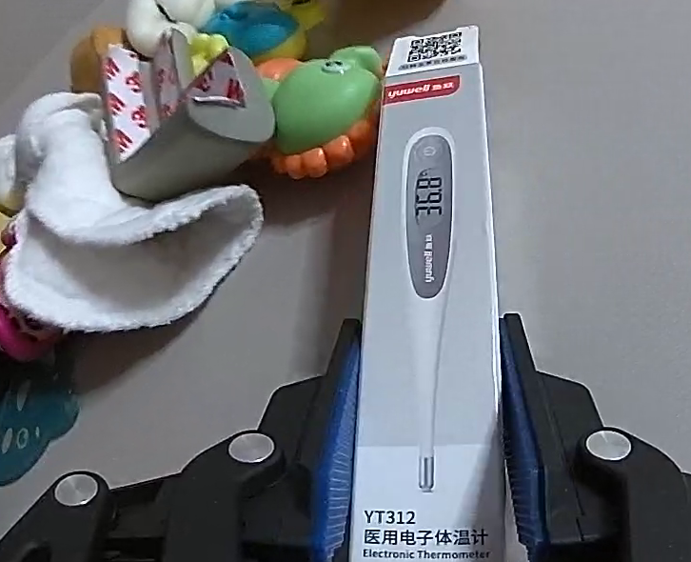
Operator: Q: distance between the thermometer box at <432, 313> and pixel <388, 413>?
Robot: Roughly 21 mm
Operator: Depth of the thermometer box at <432, 313> from the viewer?
Robot: Roughly 109 mm
Operator: is pixel <626, 357> behind the table at <670, 47> depth-wise
Write 1 for yes and 0 for no.
Robot: 0
Operator: Please tell me whether pixel <365, 259> or pixel <388, 413> is farther from the camera.
Robot: Pixel <365, 259>
Operator: camera to pixel <100, 9> distance pls
Robot: Roughly 393 mm
Operator: Roughly how far is pixel <220, 268> from the table at <670, 47> in the actual scene?
Robot: Roughly 163 mm
Operator: Estimate the camera's range to pixel <480, 357>.
Robot: Roughly 102 mm
